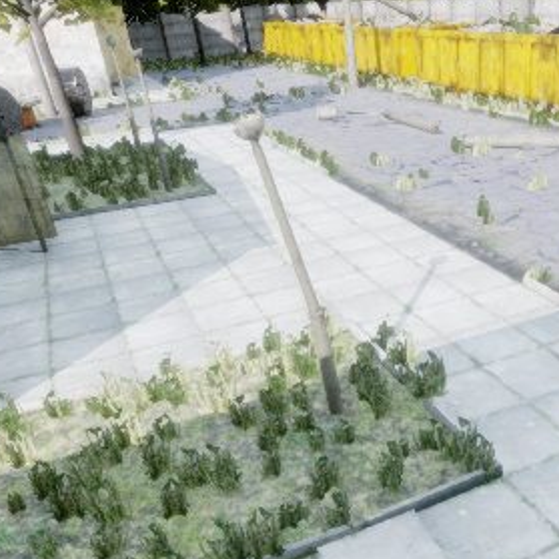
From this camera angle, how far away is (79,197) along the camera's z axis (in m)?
18.8

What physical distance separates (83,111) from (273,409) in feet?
91.2

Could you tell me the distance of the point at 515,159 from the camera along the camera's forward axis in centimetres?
1775

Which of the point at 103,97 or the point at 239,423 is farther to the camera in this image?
the point at 103,97

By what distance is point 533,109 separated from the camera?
917 inches

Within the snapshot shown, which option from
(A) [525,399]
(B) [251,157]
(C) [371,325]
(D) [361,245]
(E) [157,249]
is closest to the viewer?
(A) [525,399]

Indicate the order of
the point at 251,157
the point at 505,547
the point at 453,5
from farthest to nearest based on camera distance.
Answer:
the point at 453,5
the point at 251,157
the point at 505,547

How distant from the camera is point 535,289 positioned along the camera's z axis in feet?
31.8

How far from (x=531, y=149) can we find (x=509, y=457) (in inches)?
587

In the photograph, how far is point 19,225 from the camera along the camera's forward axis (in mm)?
14800

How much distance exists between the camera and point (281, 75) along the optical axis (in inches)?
1755

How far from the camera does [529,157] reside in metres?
17.6

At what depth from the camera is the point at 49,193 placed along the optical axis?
19102 mm

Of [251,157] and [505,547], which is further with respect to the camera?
[251,157]

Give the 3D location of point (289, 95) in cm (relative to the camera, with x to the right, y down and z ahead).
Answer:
(90, -899, 3452)

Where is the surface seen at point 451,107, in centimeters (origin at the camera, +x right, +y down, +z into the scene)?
(737, -714, 2728)

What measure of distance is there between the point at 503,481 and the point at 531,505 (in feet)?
1.39

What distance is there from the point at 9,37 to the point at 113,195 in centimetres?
2391

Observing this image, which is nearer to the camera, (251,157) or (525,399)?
(525,399)

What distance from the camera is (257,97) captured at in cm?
3296

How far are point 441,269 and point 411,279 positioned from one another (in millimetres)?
662

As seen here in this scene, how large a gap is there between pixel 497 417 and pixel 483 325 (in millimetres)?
2349

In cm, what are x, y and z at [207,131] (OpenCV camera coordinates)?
(-239, -544, 2681)
